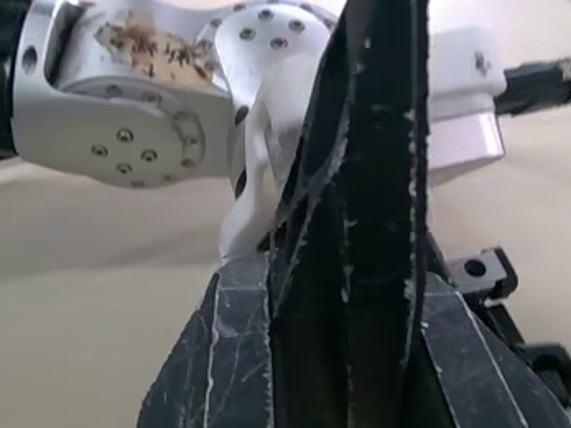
The 3D distance between the surface at <148, 28> and the surface at <301, 260> comes to 18.3cm.
Looking through the camera, the surface at <58, 81> is about 22.1cm away.
In this photo, of the surface at <0, 17> and the surface at <535, 71>, the one closer to the camera is the surface at <535, 71>.
The Euclidean distance from the surface at <491, 402> to the surface at <535, 71> measures 11.9cm.
Comparing the surface at <491, 402> with the surface at <120, 282>, the nearer to the camera is the surface at <491, 402>.
